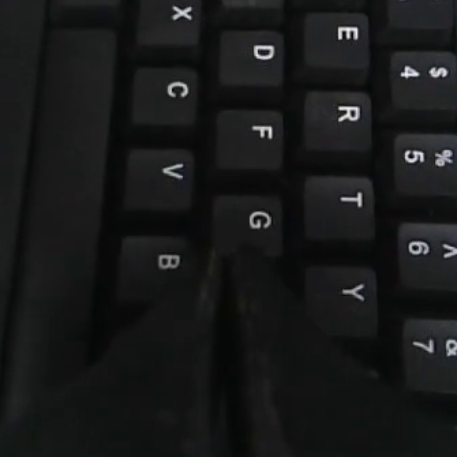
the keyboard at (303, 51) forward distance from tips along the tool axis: 4.6 cm
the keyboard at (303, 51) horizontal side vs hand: Right
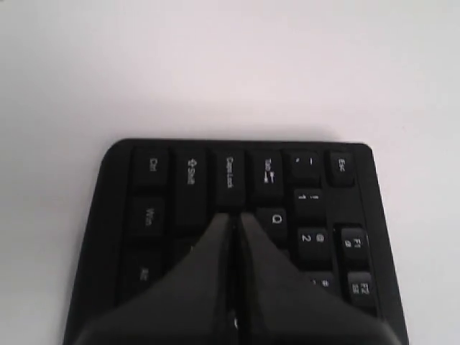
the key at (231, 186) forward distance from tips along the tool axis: 5.3 cm
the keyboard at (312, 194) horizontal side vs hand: Right
